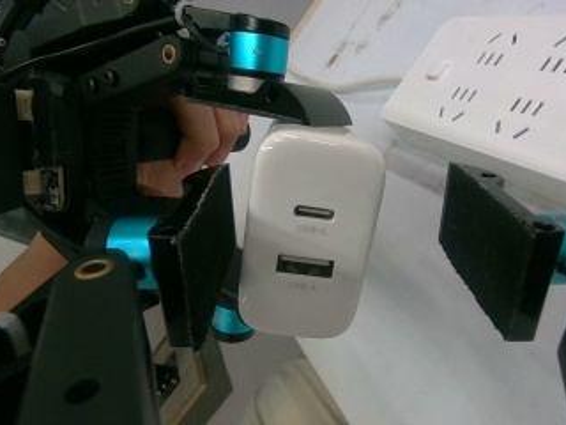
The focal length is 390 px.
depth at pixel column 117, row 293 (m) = 0.066
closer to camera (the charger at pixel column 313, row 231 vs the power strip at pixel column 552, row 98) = charger
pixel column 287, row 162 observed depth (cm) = 7.8
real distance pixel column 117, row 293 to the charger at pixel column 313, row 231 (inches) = 1.5
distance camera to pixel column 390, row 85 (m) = 0.330
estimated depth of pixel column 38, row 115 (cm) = 13.2
